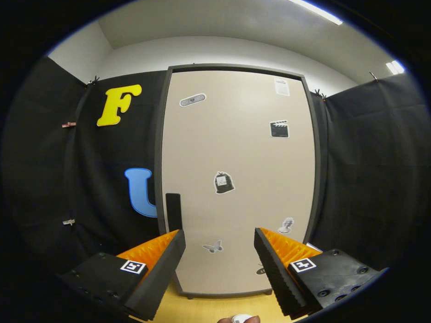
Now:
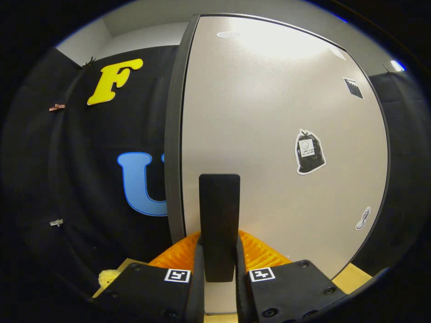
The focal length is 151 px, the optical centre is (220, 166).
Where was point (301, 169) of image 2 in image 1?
[218, 191]
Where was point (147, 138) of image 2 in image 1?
[147, 157]
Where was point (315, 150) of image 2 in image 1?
[227, 182]
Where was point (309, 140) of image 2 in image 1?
[223, 177]
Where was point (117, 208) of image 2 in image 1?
[123, 210]
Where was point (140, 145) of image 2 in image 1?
[143, 163]
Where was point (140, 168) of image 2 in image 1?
[142, 180]
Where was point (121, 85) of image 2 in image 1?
[124, 110]
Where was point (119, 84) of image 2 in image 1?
[122, 109]
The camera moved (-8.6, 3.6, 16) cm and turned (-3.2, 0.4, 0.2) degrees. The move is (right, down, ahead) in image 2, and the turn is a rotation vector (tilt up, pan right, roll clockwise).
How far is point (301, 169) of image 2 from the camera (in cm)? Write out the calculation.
Match in image 1: (218, 191)
Lens distortion: too large to triangulate
Depth by eye ≈ 14.2 cm
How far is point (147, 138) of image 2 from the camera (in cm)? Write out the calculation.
Match in image 1: (147, 157)
Lens distortion: too large to triangulate
Depth by eye ≈ 52.1 cm
